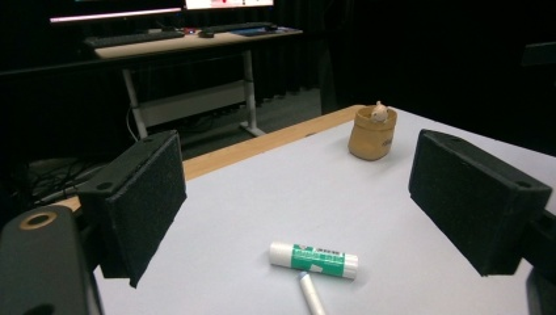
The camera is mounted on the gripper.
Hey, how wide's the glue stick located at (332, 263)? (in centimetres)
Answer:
2.5 cm
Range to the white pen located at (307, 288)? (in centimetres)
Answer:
29.4 cm
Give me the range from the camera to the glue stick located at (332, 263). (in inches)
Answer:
11.9 in
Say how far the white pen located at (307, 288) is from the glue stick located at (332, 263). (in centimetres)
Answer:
3.7 cm
